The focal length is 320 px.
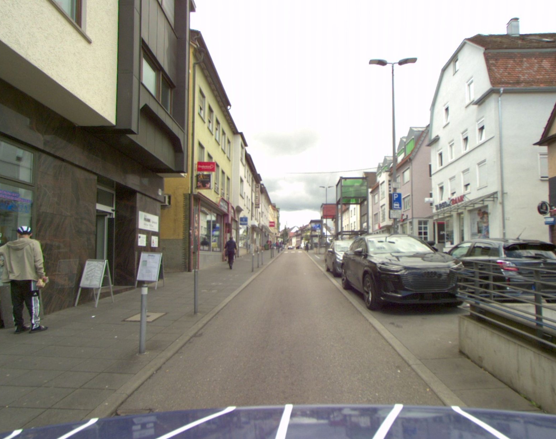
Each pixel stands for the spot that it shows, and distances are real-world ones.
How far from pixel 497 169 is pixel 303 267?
516 inches

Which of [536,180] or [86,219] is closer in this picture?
[86,219]

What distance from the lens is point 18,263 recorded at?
5085 millimetres

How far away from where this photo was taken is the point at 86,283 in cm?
717

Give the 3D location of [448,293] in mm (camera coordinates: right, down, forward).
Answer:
(3134, 1377, 5775)

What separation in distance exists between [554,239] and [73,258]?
19.1m

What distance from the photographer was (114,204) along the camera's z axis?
32.7 feet

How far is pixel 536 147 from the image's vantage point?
19.2m

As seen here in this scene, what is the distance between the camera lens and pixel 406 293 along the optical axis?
585 cm

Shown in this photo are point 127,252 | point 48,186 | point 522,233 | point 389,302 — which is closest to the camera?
point 389,302

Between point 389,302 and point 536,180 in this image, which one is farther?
point 536,180

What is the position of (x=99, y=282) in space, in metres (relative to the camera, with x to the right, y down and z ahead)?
(-3.86, 1.38, 7.11)

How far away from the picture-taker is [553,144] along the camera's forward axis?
15244 millimetres

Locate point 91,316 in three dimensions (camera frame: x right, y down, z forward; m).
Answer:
(-3.94, 2.07, 6.89)

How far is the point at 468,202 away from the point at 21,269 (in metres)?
24.7

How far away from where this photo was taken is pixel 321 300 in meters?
8.79

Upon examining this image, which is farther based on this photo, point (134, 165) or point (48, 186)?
point (134, 165)

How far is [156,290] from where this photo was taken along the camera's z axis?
10.1 m

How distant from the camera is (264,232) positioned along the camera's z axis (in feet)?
174

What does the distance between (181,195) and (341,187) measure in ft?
34.6

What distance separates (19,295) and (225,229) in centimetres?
1680

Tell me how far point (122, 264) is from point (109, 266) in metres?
0.34

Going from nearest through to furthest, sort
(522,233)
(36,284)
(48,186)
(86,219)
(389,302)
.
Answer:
1. (36,284)
2. (389,302)
3. (48,186)
4. (86,219)
5. (522,233)
